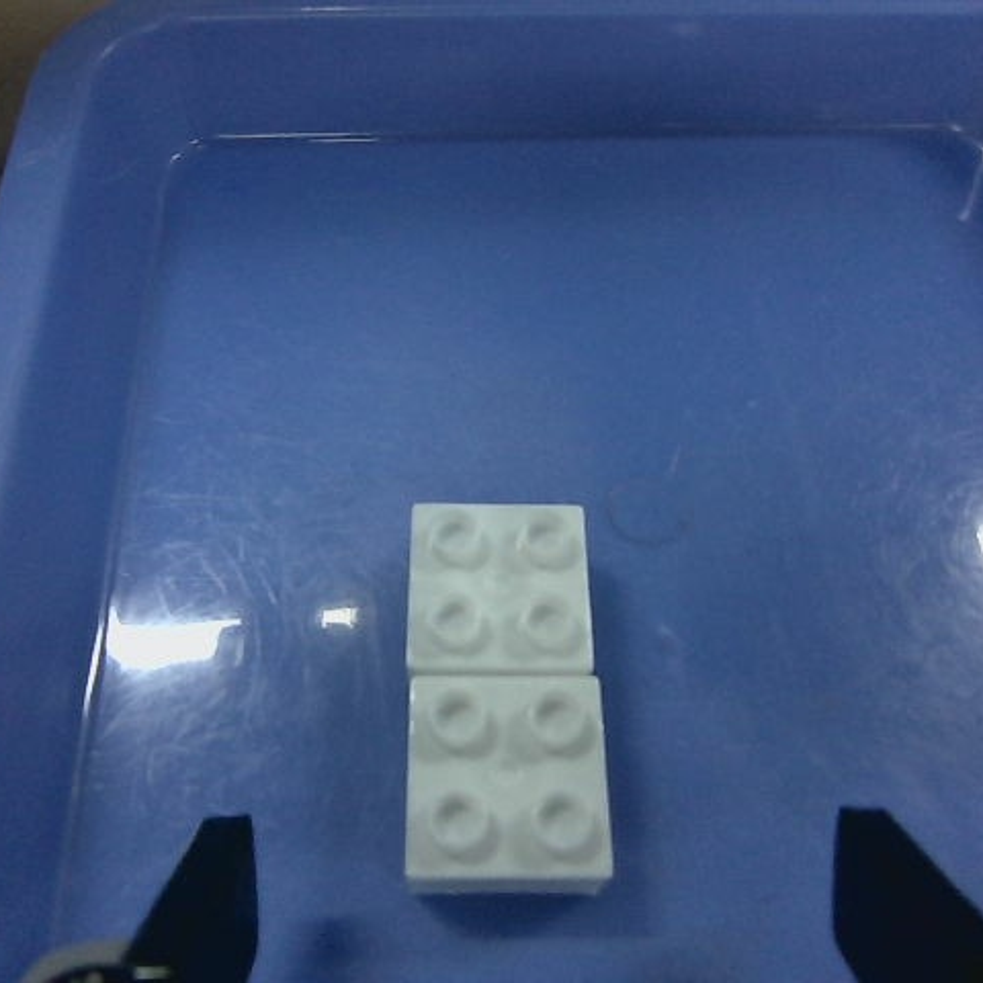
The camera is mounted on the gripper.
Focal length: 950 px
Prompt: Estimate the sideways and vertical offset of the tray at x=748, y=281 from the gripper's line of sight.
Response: Right by 5.5 cm, up by 10.3 cm.

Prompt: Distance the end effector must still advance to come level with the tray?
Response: 7.9 cm.

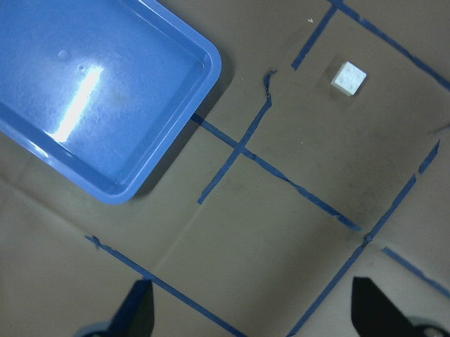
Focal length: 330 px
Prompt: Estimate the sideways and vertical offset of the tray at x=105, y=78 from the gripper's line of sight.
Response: Left by 18.5 cm, up by 15.7 cm.

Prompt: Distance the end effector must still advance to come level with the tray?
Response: 31.9 cm.

